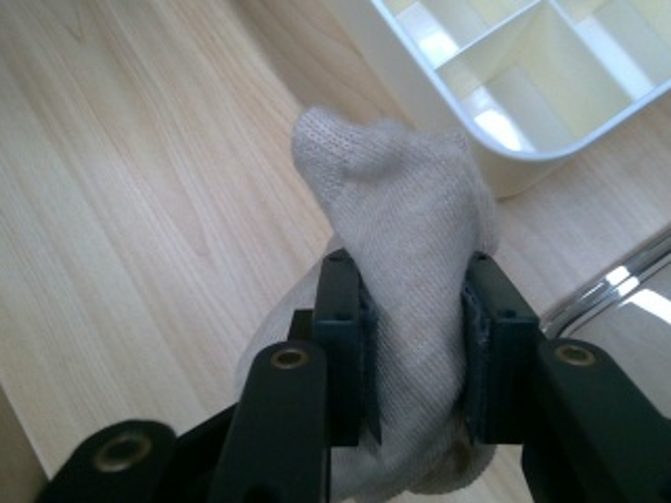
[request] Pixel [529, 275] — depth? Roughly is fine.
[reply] 0.21 m
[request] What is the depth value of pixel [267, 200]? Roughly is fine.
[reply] 0.23 m
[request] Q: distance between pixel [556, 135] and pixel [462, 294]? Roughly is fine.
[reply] 0.16 m
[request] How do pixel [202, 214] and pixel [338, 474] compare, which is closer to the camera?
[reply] pixel [338, 474]
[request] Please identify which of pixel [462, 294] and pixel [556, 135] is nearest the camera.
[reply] pixel [462, 294]
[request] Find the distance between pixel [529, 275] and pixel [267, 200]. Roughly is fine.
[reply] 0.13 m
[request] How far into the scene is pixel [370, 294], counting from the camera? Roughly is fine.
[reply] 0.09 m
